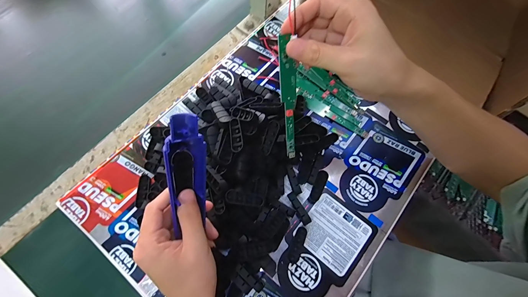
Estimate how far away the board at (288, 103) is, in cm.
27.6
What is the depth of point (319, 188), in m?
0.35
